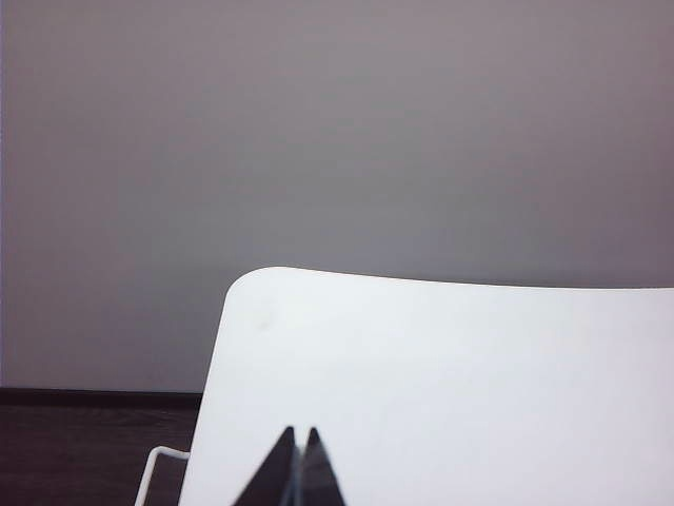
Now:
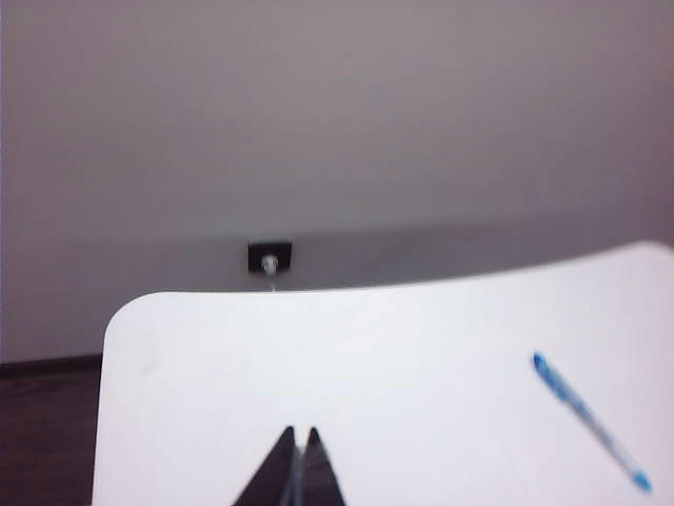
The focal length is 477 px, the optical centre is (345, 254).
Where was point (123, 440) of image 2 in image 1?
[234, 379]
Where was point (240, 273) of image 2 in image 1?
hidden
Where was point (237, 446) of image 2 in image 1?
[351, 403]
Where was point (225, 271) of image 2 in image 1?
hidden
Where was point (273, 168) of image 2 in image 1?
[389, 199]
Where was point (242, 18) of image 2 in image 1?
[376, 48]
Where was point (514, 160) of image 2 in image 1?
[651, 206]
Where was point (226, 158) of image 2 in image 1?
[346, 186]
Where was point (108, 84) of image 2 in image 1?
[252, 110]
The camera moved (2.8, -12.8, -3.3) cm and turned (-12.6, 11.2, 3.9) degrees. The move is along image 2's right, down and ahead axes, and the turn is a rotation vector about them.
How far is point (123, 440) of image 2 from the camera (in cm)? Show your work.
Match in image 1: (234, 379)
Lens distortion: small
With the camera's turn undone = (234, 379) rotated by (12.6, -11.2, -3.9) degrees = (141, 286)
Shift in y = 286 - 440 = -154 px
Pixels from centre = 286 - 254 = 32 px
Depth = (focal length * move down - pixels from centre * move ahead) / shift = (477 * (-12.8) - 32 * (-3.3)) / (-154) = (-6105.6 - (-105.6)) / (-154) = -6000 / (-154) = 39.0 cm
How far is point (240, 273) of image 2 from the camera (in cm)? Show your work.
Match in image 1: hidden, so can't triangulate
Depth by eye: about 100.0 cm
